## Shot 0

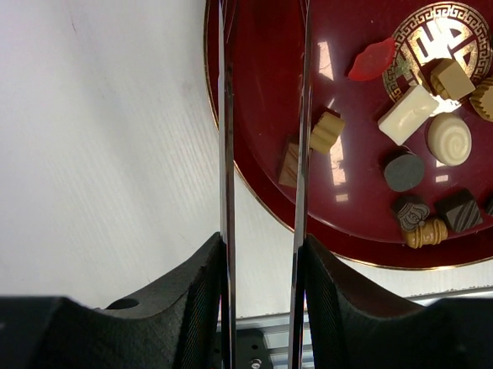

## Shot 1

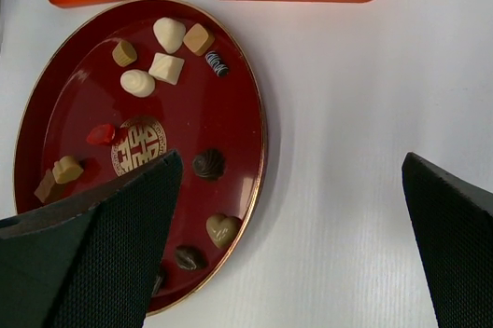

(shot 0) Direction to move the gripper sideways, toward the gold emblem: right.
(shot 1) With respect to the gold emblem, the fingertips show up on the right side of the frame.
